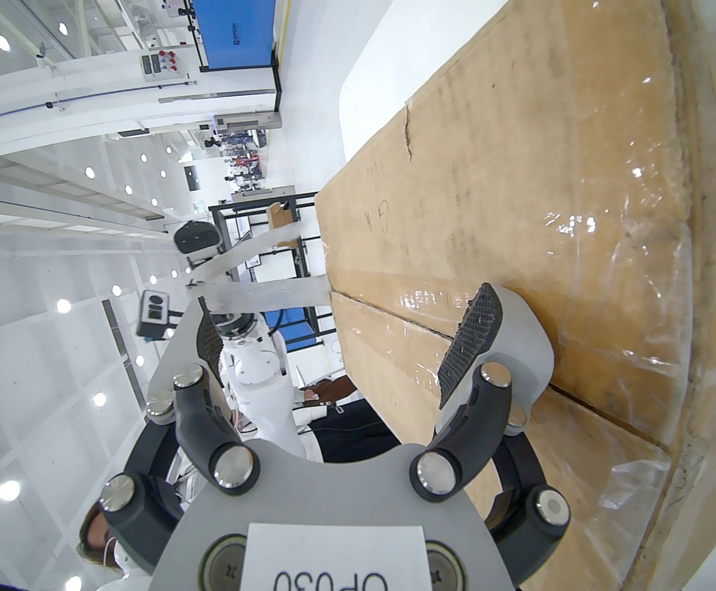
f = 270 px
| the spot at 436,48 distance to camera (meters) | 0.287 |
| farther target (the spot at 479,13, the spot at 197,281) | spot at 197,281 |
| further back: the spot at 418,47 or the spot at 286,397 | spot at 286,397 |
| estimated depth of the spot at 383,117 (meters) | 0.441 |
| the spot at 477,8 depth (meters) | 0.223 |
| the spot at 286,397 / the spot at 436,48 distance (meters) | 0.564 |
